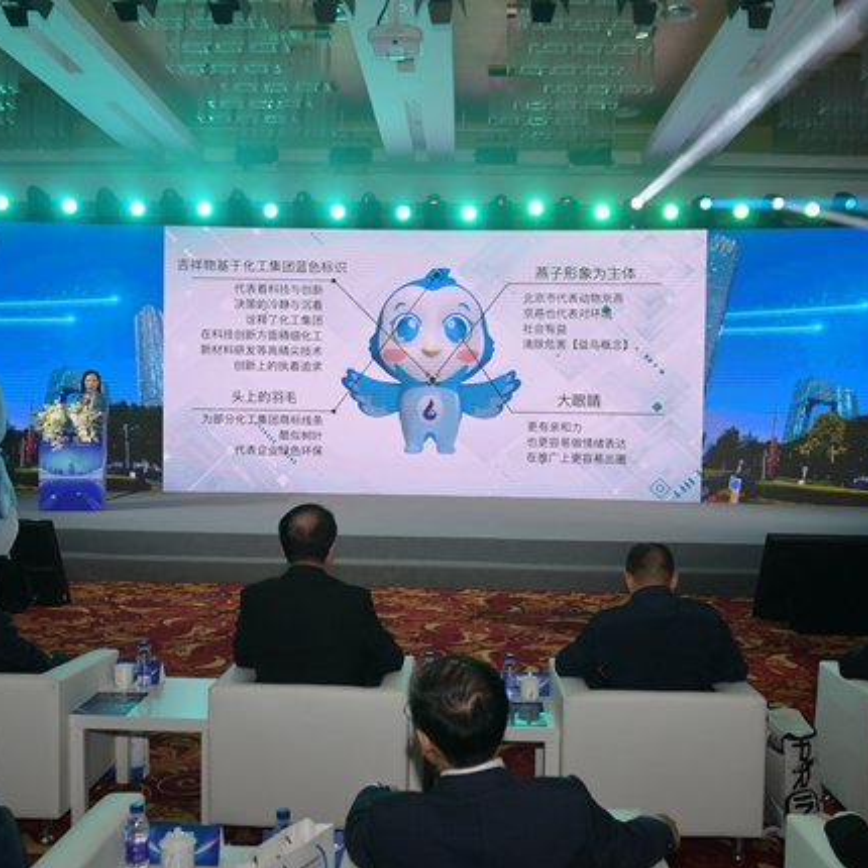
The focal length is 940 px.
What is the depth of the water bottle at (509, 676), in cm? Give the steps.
Edges: (507, 653), (511, 700)
Real size ≈ 19.3 cm
Apparent size = √((511 - 507)² + (700 - 653)²) = 47 px
Distance from the camera = focal length × real size / apparent size = 940 × 19.3 / 47 = 386.0 cm
